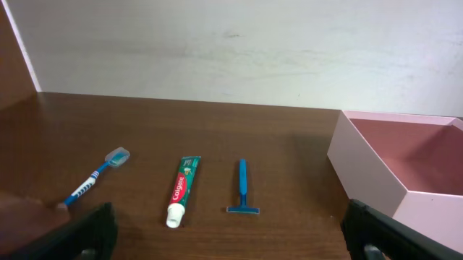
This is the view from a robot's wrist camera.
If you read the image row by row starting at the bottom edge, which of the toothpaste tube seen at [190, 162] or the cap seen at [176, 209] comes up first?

The cap

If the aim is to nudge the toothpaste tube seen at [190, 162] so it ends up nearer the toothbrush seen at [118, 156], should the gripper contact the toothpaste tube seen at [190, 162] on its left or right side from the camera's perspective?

Right

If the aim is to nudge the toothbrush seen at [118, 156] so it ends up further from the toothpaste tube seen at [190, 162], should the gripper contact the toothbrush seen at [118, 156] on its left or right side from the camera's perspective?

Right

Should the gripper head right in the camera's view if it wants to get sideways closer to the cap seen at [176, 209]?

No

